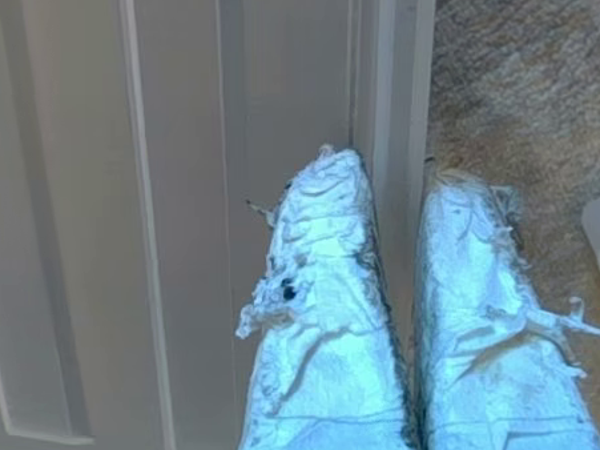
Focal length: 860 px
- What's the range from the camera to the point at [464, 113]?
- Close to 47.2 cm.
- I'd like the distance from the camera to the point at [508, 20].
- The depth is 45.6 cm.
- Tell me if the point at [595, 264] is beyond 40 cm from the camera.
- Yes
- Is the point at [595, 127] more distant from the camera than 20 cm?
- Yes
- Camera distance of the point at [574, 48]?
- 45.8 cm, roughly.
